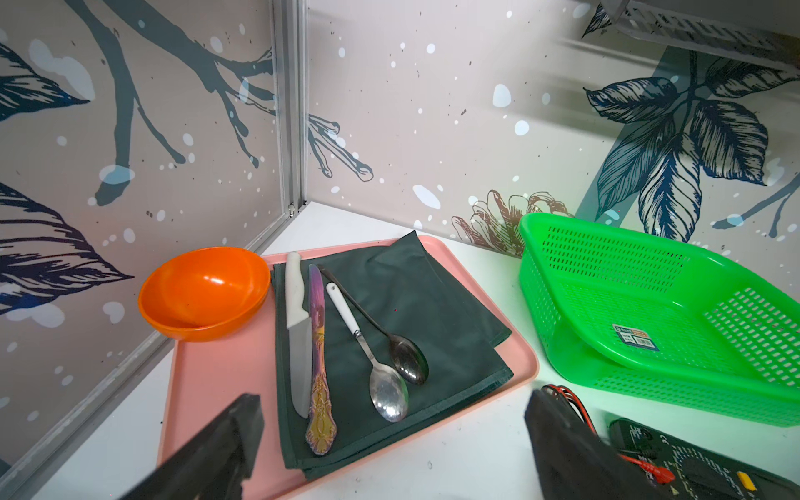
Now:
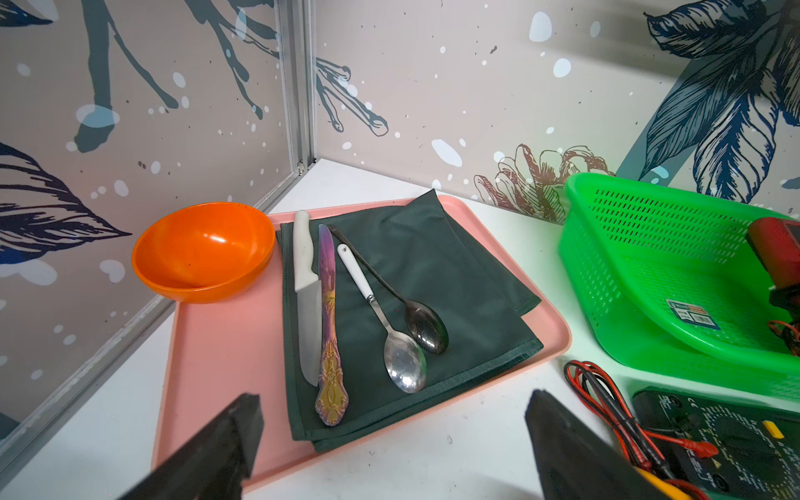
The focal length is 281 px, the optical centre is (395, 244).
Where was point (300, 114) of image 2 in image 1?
[292, 162]
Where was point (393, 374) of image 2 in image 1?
[378, 404]
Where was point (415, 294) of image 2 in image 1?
[398, 328]
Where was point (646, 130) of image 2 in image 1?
[596, 179]
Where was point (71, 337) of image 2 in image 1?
[69, 377]
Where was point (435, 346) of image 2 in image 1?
[416, 377]
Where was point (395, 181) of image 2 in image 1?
[380, 222]
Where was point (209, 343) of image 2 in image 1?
[205, 380]
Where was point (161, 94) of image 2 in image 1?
[171, 152]
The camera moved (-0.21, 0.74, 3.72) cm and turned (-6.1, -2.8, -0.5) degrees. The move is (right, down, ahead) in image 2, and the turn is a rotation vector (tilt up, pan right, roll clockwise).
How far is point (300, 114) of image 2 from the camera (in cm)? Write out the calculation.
In image 1: (292, 162)
Lens distortion: small, but non-square pixels can throw off triangulation
Depth ~ 49.8 cm
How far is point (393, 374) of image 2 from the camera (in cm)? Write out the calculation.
In image 1: (378, 404)
Lens distortion: small, but non-square pixels can throw off triangulation
Depth ~ 24.6 cm
